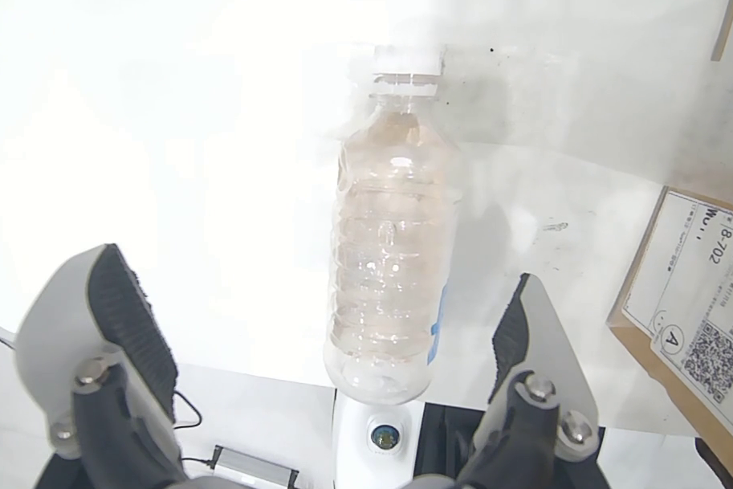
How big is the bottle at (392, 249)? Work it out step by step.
Physical span ≈ 17.3 cm
Opposite edges: (377, 404), (412, 50)
Apparent span = √((412 − 377)² + (404 − 50)²) = 356 px
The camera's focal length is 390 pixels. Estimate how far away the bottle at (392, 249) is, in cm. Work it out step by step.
Distance = focal length × physical span ÷ apparent span = 390 × 17.3 ÷ 356 = 19.0 cm
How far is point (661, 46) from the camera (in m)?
0.176
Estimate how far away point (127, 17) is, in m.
0.202
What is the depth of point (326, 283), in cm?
25.5
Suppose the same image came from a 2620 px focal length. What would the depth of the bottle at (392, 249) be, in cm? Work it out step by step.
Distance = focal length × physical span ÷ apparent span = 2620 × 17.3 ÷ 356 = 127.3 cm
